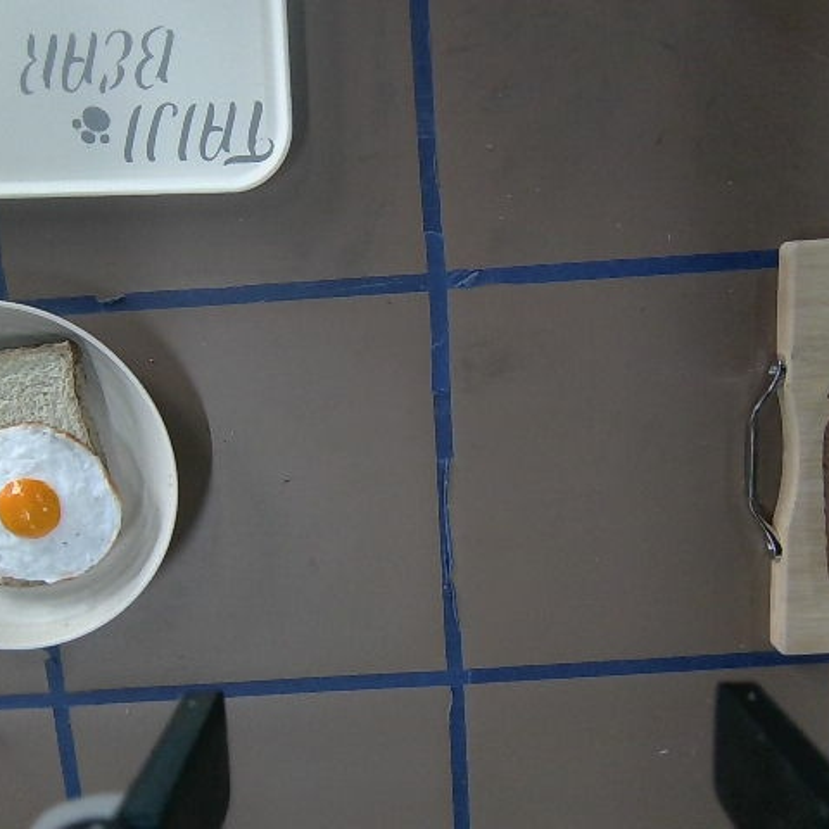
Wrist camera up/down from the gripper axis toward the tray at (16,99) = Up.
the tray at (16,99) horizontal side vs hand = Left.
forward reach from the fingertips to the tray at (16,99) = 11.3 inches.
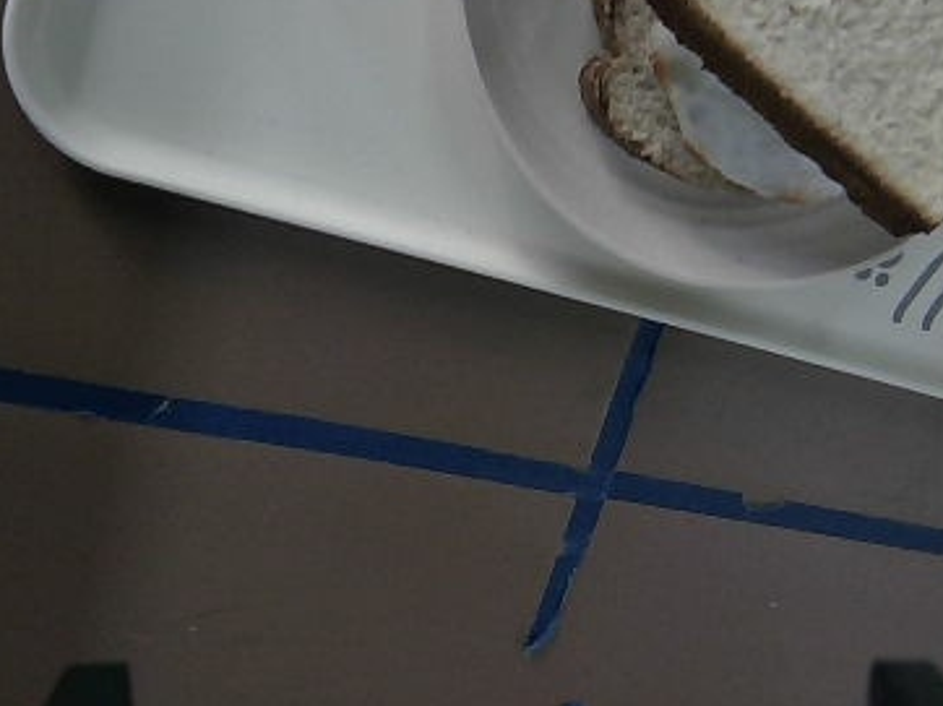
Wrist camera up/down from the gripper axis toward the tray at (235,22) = Up.
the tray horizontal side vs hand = Left.
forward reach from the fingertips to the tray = 6.4 inches.
